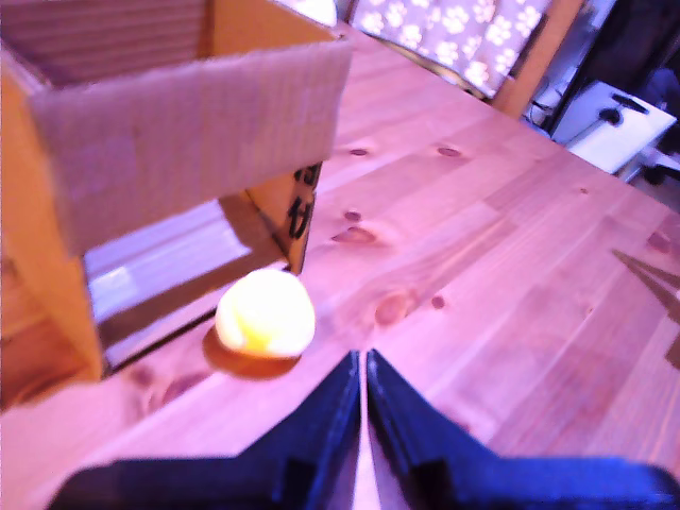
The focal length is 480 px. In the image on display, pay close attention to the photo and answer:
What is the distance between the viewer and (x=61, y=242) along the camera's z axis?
196 mm

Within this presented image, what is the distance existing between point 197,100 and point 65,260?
89 mm

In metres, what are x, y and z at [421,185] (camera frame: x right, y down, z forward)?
(0.077, -0.073, 0.472)

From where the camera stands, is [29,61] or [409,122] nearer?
[29,61]

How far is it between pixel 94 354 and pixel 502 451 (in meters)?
0.24

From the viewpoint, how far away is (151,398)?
26.7 centimetres

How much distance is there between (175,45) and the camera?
0.964 feet

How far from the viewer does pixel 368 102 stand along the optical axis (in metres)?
0.57

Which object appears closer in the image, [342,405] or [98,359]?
[342,405]

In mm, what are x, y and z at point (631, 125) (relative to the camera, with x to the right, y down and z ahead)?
(909, -421, 1519)

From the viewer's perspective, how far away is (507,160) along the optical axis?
0.54 metres

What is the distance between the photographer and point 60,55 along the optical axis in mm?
251

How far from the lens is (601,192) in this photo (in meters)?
0.53

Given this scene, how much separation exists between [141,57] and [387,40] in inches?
20.22

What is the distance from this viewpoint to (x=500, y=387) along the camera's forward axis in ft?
1.05

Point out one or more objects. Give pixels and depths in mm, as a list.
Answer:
- tower [190,126]: 201 mm
- footbag [266,315]: 270 mm

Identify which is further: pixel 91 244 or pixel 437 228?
pixel 437 228

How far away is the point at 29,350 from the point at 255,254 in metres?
0.14
